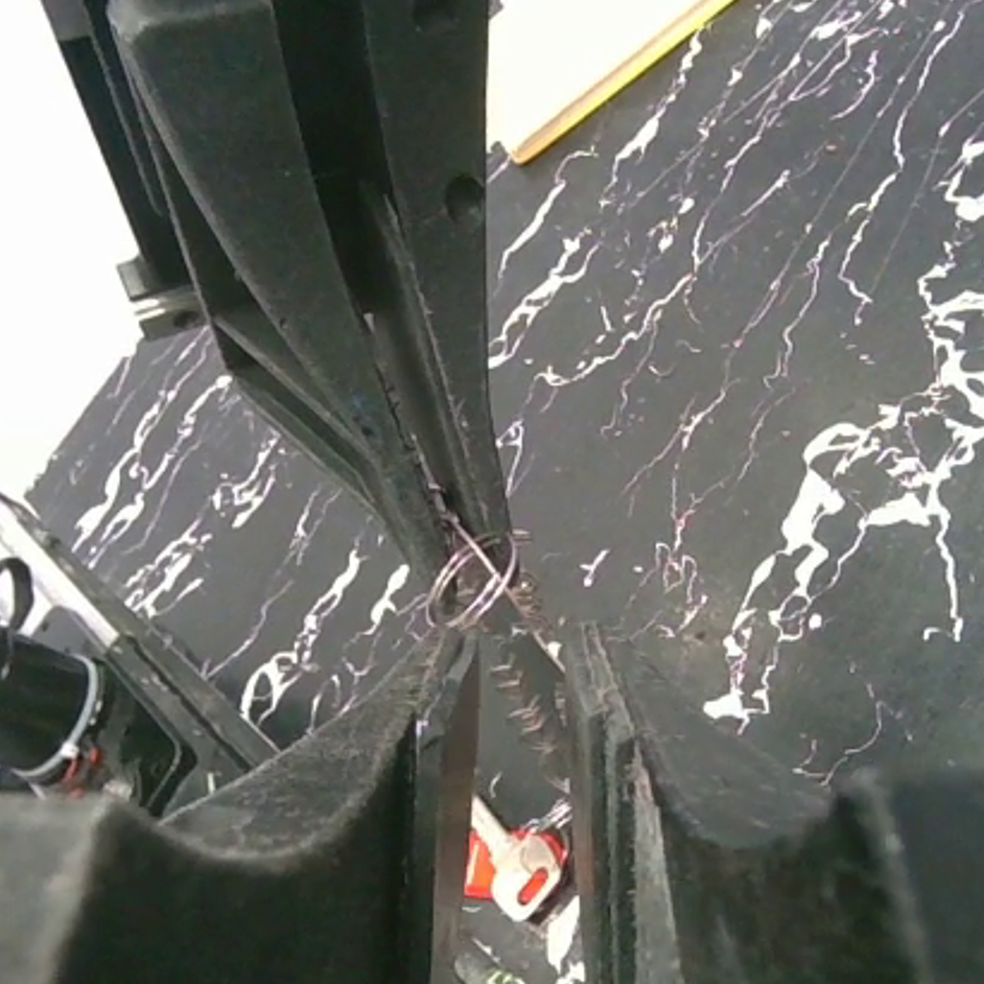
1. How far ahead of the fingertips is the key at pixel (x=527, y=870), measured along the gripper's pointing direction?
1.0 in
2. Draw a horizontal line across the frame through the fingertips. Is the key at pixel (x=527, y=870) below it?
yes
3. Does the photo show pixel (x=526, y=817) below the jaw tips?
yes
